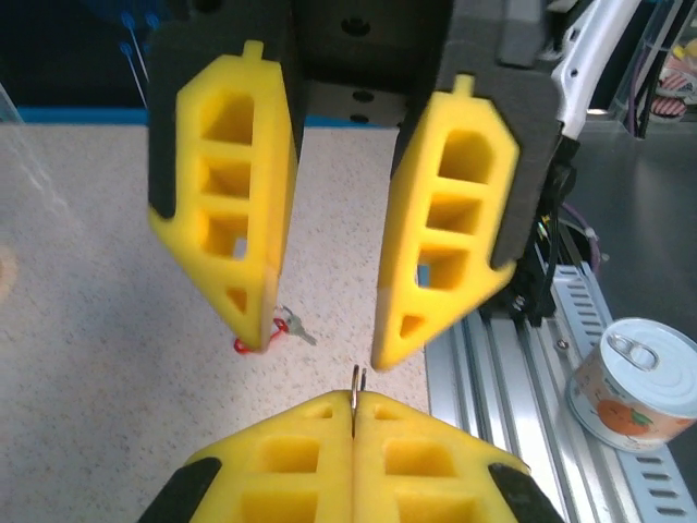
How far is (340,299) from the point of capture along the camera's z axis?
1.351ft

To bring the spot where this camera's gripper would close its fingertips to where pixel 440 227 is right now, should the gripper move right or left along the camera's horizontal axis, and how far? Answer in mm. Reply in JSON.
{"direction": "right", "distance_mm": 21}

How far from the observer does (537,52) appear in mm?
81

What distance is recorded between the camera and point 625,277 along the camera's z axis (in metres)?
0.429

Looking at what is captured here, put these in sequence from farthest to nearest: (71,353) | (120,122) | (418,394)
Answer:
(120,122) → (71,353) → (418,394)

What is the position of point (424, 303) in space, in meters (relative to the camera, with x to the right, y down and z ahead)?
(0.016, 0.009, 0.091)

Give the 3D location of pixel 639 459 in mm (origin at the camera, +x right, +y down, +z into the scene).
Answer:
(213, 145, 306)

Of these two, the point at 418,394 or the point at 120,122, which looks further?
the point at 120,122

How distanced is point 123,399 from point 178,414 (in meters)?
0.050

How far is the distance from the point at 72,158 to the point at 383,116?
616 millimetres

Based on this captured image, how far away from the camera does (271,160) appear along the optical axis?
8.4 centimetres

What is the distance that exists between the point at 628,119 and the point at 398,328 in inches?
27.81

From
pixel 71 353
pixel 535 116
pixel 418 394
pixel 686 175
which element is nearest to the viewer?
pixel 535 116

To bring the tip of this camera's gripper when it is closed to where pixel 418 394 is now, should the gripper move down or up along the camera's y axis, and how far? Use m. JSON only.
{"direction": "down", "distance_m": 0.074}

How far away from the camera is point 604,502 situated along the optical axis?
0.939 ft

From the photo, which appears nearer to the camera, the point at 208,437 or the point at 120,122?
the point at 208,437

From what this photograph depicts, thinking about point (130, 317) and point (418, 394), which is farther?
point (130, 317)

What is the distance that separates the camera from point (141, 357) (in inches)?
14.49

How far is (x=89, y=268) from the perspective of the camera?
44.2cm

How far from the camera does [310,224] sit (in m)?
0.489

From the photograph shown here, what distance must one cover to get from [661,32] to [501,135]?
2.246ft

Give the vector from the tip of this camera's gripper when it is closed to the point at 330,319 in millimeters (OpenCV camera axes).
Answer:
(-18, 20, 302)

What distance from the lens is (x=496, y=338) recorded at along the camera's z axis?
379 mm

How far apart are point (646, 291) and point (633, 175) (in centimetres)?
21.2

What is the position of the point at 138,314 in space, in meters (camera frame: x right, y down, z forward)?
(-0.199, 0.051, 0.401)

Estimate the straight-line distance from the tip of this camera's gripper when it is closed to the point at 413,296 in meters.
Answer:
0.029

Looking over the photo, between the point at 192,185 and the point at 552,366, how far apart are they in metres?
0.357
